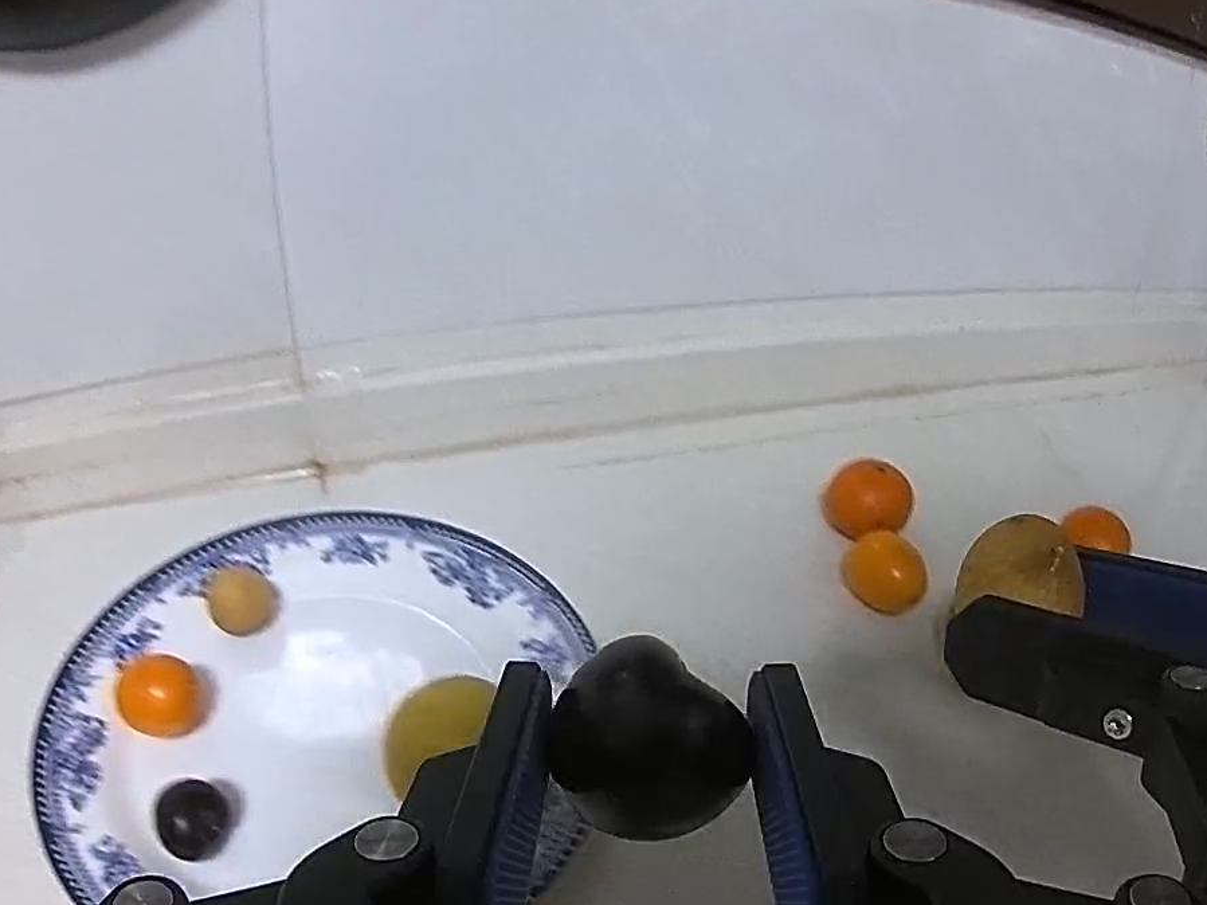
Between the dark fruit at x=646, y=749 and the blue-and-white plate at x=385, y=604, the one closer to the camera is the dark fruit.
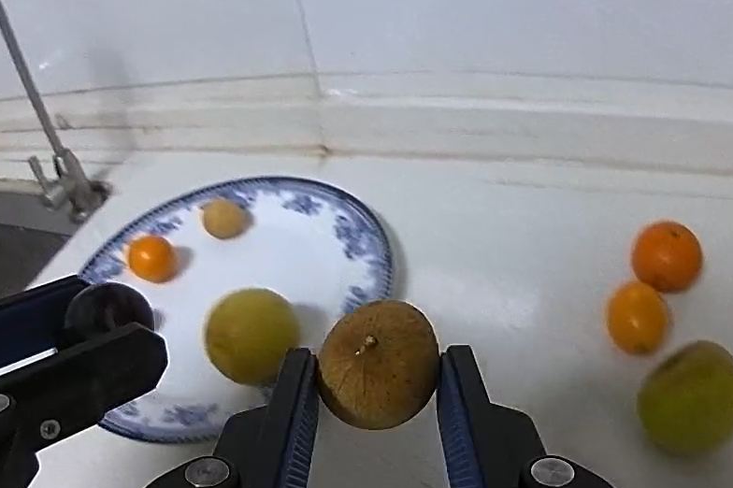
Between the small brown fruit at x=380, y=356 and the yellow-green fruit at x=251, y=326, the one closer to the camera is the small brown fruit.
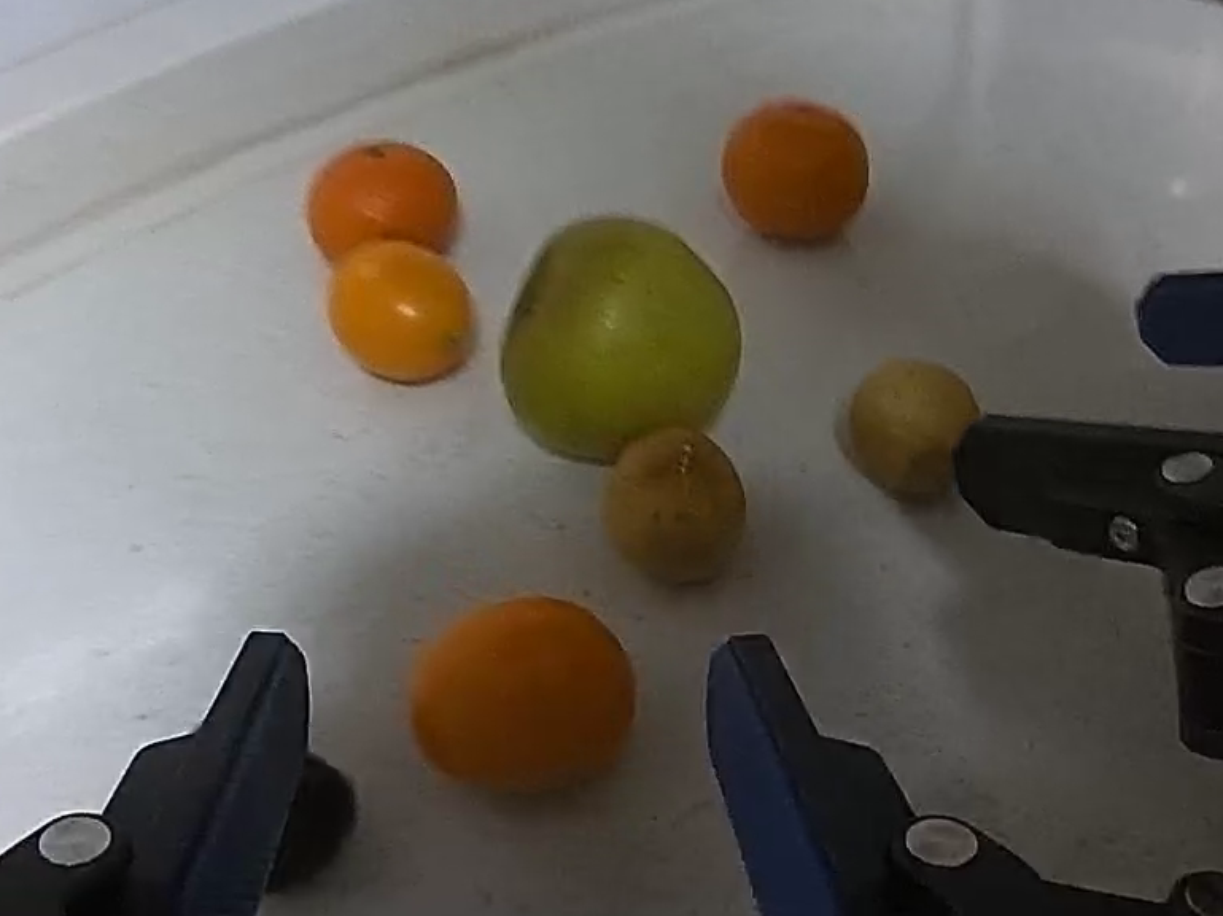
Between the yellow fruit at x=671, y=485 and the orange at x=520, y=702, the one closer to the camera is the orange.
